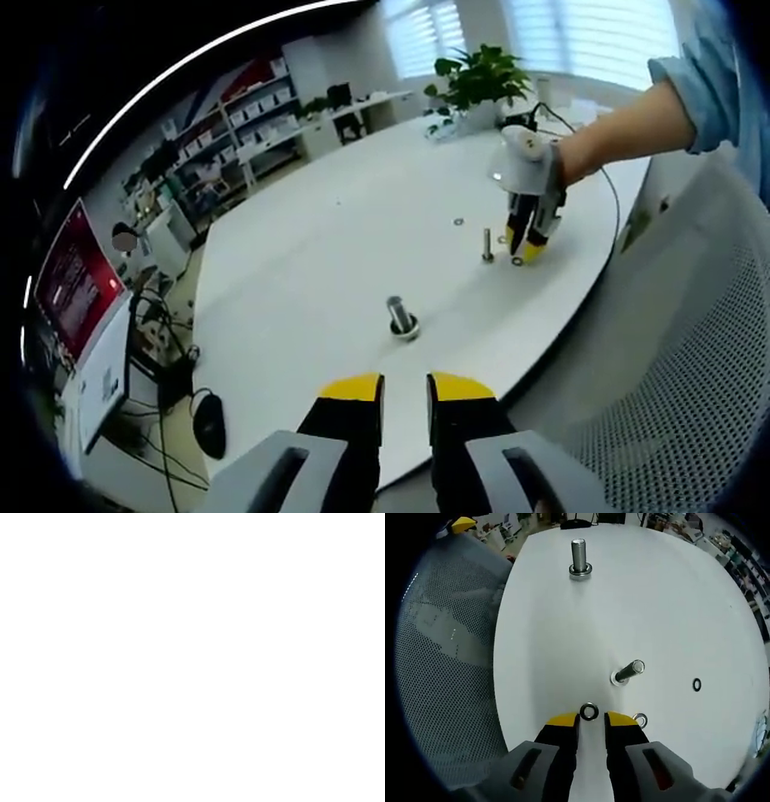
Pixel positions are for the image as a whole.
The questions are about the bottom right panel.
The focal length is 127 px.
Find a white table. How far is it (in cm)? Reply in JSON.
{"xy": [656, 603], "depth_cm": 16.4}
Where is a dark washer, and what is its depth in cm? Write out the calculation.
Position in the image: (588, 712)
Edges: (579, 712), (599, 712)
Apparent size = 599 - 579 = 20 px
True size ≈ 2.0 cm
Depth = focal length * true size / apparent size = 127 * 2.0 / 20 = 12.7 cm
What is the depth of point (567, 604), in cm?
16.5
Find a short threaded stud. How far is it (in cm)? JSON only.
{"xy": [628, 671], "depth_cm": 8.8}
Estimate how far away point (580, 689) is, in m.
0.135
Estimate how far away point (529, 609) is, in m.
0.167
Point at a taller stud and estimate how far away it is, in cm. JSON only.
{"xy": [578, 556], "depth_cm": 13.9}
